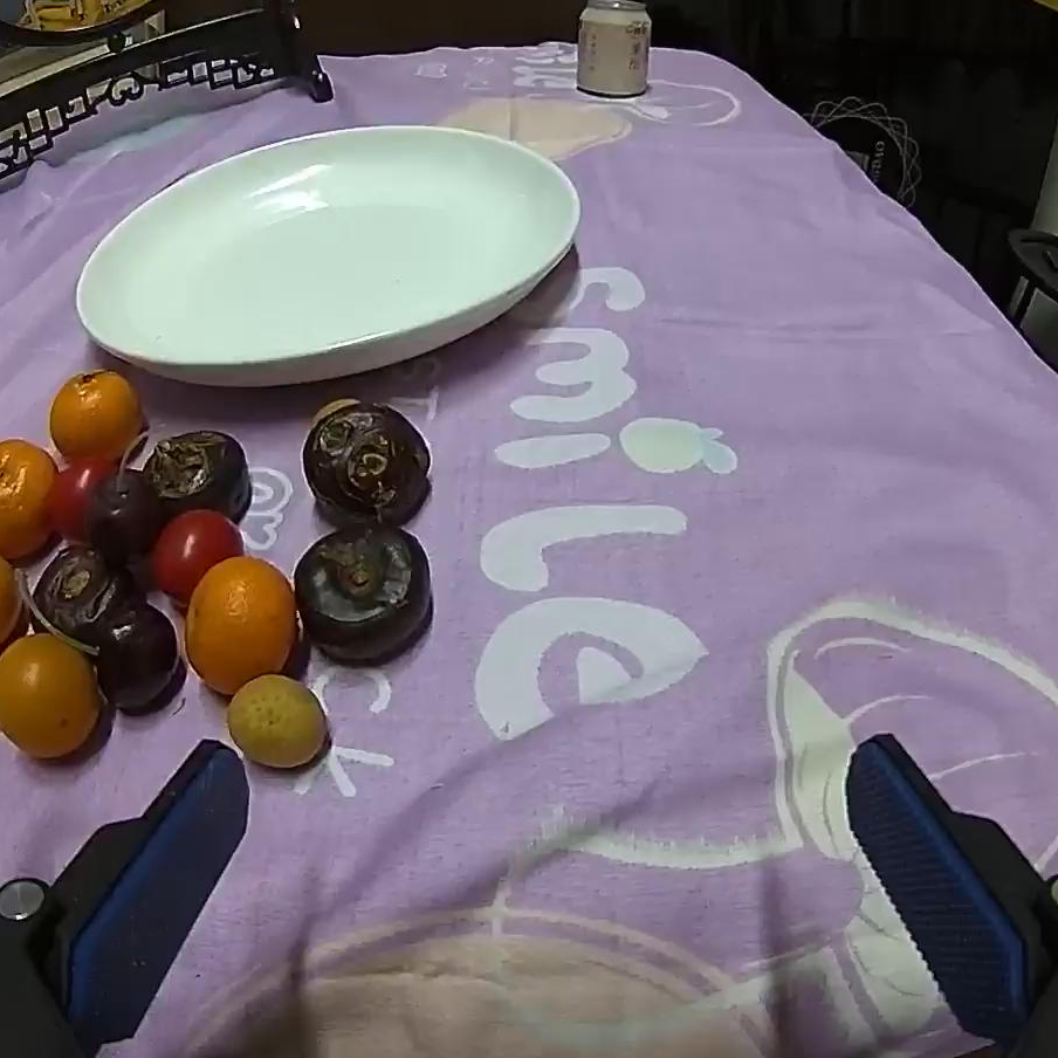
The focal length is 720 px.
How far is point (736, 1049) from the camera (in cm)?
13.1
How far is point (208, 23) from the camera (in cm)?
50.0
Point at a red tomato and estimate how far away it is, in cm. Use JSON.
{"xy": [199, 538], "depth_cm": 20.1}
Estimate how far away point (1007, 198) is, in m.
1.220
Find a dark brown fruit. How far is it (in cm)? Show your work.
Position in the image: (362, 585)
Edge pixels: (352, 529), (378, 663)
Apparent span = sqrt((378 - 352)^2 + (663 - 529)^2) = 136 px
Real span ≈ 4.0 cm
Distance from the camera = focal length * real span / apparent span = 720 * 4.0 / 136 = 21.2 cm
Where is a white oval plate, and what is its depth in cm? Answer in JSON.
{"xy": [310, 259], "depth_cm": 34.1}
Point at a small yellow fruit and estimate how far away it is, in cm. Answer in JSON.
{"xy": [277, 723], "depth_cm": 17.1}
